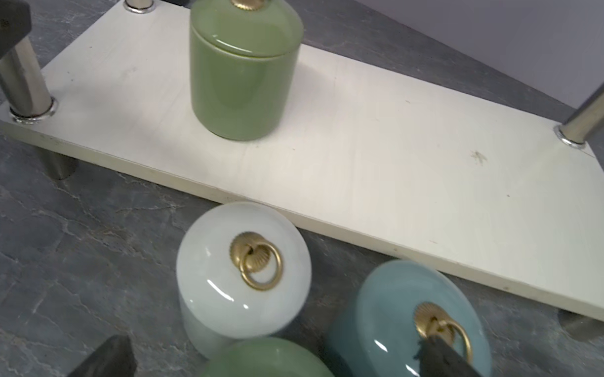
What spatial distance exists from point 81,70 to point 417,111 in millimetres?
304

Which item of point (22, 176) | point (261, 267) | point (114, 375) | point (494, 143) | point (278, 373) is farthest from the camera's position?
point (494, 143)

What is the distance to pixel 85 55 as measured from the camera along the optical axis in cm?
26.0

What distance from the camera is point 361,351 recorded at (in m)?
0.184

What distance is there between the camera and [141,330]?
22.2cm

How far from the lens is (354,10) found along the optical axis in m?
0.575

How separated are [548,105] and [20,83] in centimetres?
66.4

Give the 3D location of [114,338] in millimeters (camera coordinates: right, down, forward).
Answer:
(-52, 38, 88)

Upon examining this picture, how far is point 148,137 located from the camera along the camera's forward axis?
0.761ft

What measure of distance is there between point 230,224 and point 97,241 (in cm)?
13.4

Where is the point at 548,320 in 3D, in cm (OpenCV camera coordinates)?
(21.2, 10.6, 31.7)

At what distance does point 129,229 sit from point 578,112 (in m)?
0.434

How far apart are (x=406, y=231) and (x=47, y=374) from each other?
248mm

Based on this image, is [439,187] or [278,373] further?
[439,187]

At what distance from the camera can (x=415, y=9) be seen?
57.2cm

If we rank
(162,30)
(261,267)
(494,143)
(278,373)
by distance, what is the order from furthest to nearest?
(494,143)
(162,30)
(261,267)
(278,373)

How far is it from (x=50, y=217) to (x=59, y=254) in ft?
0.105

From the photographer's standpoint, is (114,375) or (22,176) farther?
(22,176)

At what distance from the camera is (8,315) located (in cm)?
20.4

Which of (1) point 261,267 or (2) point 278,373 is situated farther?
(1) point 261,267

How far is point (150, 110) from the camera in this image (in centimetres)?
24.6

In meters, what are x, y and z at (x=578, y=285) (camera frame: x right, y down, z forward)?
(0.194, 0.064, 0.260)

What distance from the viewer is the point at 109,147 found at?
0.218 m
